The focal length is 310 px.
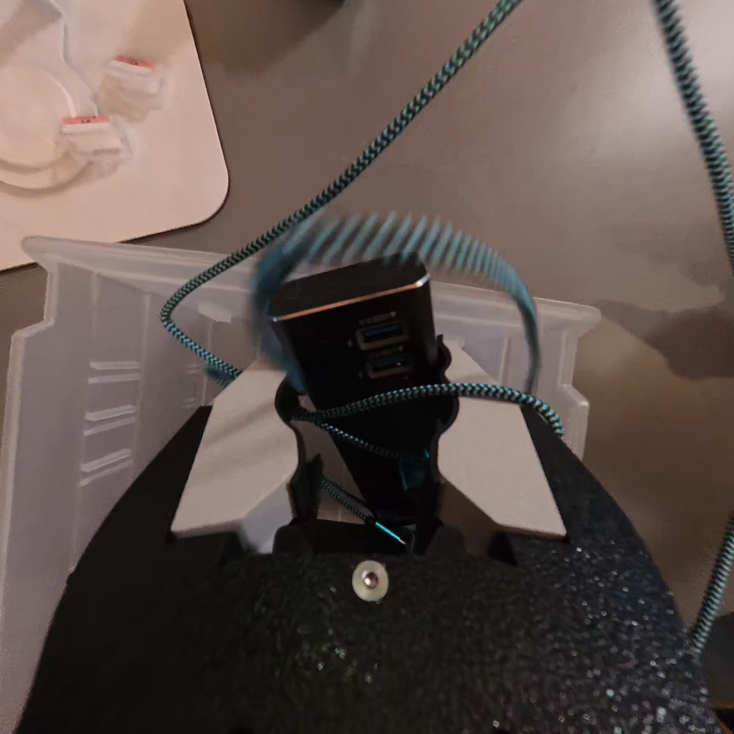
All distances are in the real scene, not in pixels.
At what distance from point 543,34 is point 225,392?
1.007 feet

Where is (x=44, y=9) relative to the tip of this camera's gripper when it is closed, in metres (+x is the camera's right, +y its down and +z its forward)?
(-0.207, -0.213, 0.045)

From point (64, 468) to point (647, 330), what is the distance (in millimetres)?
348

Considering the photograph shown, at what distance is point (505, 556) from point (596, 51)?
0.32 metres

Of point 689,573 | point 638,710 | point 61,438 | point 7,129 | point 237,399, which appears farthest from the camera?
point 689,573

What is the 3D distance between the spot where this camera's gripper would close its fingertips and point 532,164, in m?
0.18

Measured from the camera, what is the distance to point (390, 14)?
0.21 m

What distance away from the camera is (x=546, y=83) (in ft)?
0.69

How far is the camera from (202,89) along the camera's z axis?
20.4 cm

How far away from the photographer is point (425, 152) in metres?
0.21

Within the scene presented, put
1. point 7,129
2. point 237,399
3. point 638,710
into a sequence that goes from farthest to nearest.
point 7,129
point 237,399
point 638,710

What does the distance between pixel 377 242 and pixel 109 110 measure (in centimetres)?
19.5

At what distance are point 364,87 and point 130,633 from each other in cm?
28.4

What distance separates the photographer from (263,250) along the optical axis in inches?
4.98

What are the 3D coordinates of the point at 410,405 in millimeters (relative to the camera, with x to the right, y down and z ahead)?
(16, 14, 112)

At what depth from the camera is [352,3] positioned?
8.15 inches

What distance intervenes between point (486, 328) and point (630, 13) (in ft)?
0.85

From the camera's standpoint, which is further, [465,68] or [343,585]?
[465,68]

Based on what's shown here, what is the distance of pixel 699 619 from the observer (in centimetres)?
22.2

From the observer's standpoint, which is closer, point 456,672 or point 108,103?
point 456,672

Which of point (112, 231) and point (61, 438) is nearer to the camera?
point (61, 438)

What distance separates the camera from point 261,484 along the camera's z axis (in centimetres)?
6.8

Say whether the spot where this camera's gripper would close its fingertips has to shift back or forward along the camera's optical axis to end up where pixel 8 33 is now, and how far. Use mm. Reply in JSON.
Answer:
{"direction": "forward", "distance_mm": 46}

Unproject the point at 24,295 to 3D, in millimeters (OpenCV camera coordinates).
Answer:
(-234, -49, 211)

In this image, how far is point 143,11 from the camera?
201mm

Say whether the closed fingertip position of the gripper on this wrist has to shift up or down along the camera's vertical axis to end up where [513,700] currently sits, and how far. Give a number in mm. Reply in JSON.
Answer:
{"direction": "down", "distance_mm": 57}

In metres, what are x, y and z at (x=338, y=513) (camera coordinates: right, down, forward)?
(-0.020, 0.104, 0.218)
